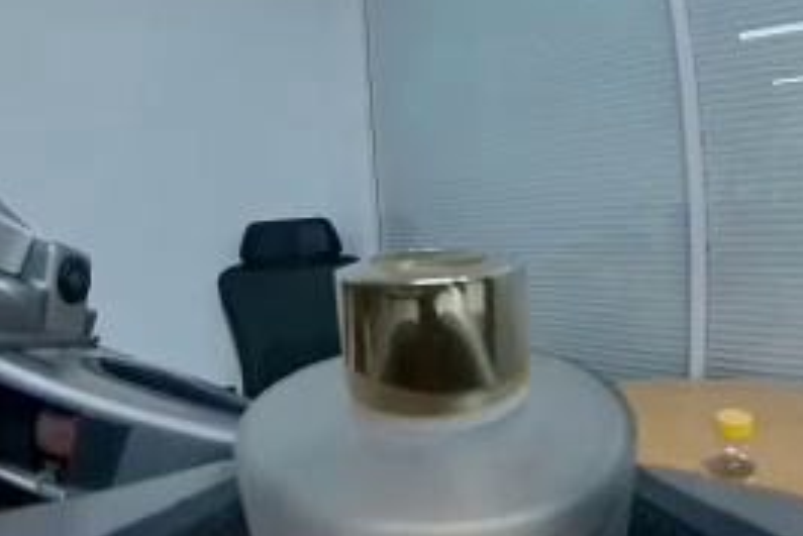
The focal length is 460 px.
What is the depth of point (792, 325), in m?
0.848
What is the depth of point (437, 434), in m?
0.062
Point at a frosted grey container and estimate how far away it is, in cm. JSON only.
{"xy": [437, 483], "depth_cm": 5.6}
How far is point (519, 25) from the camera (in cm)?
122.2
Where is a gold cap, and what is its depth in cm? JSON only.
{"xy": [428, 325], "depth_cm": 6.3}
